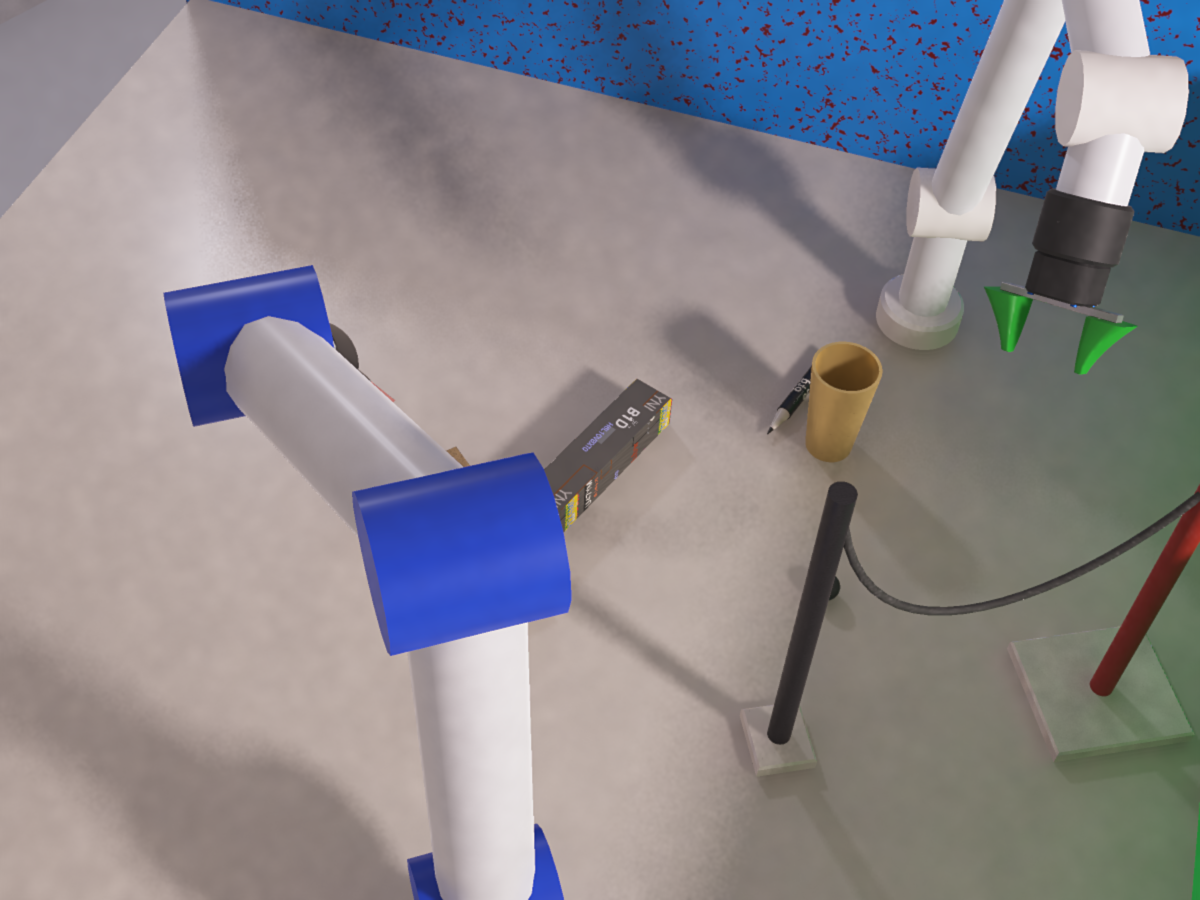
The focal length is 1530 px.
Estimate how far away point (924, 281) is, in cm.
156.8
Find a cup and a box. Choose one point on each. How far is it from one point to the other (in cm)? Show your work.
Cup: at (837, 406), depth ≈ 144.4 cm
Box: at (606, 448), depth ≈ 146.9 cm
Offset across the image ≈ 22.1 cm
Depth offset = 146.9 - 144.4 = 2.5 cm
Straight-line distance = √(offset across the image² + depth offset²) = √(22.1² + 2.5²) = 22.2 cm
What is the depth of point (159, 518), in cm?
144.4
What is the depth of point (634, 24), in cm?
178.4
